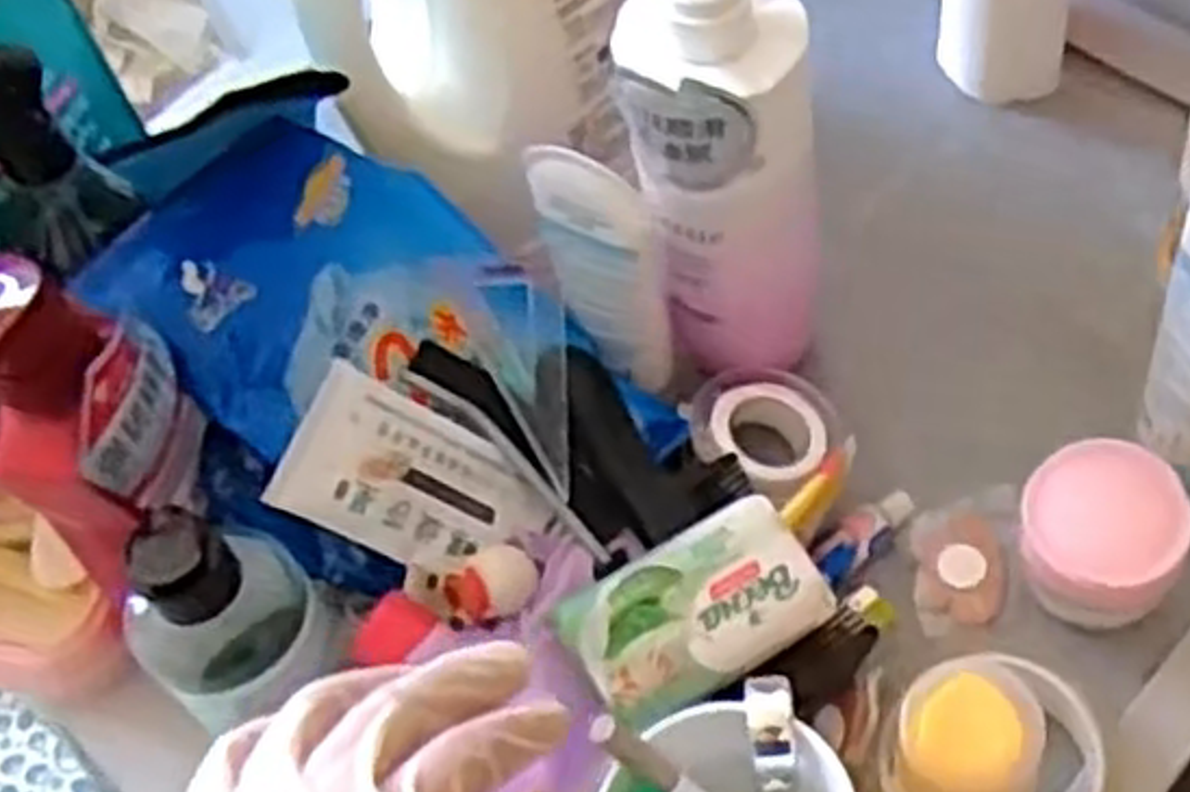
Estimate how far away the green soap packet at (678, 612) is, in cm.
51.4
